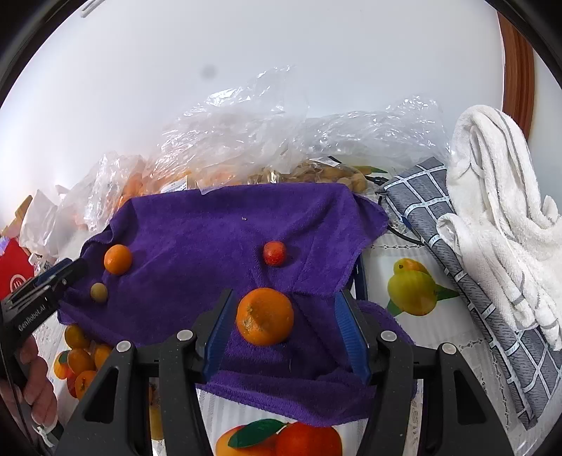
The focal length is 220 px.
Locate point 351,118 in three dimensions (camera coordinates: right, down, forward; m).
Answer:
(0.070, -0.127, 0.198)

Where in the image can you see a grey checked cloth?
(475, 293)

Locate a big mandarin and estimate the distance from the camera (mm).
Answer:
(265, 317), 130 mm

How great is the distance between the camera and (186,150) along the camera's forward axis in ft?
0.937

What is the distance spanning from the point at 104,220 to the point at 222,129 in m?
0.244

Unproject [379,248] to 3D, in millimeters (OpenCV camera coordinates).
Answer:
(96, 11, 206)

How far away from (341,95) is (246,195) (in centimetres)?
20.8

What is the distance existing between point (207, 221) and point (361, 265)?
0.629 feet

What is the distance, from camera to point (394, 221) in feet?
0.763

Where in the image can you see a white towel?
(499,210)

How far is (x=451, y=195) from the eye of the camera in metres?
0.188

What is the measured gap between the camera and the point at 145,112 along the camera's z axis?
0.282 m

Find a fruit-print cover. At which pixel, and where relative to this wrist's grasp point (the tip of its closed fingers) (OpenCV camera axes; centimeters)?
(414, 290), offset (11.4, 1.1, 3.6)

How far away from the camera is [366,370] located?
0.204 ft

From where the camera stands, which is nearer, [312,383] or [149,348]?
[149,348]

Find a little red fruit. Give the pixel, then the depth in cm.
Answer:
(274, 252), 18.7 cm

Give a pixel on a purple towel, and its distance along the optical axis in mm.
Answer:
(211,227), 249 mm

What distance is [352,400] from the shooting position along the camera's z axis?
8.8 cm

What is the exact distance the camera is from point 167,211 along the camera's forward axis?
10.63 inches

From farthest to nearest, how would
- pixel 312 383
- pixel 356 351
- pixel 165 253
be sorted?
1. pixel 165 253
2. pixel 312 383
3. pixel 356 351

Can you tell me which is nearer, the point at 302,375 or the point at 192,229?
the point at 302,375

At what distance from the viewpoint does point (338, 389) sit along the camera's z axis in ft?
0.297

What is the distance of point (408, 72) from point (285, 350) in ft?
1.298
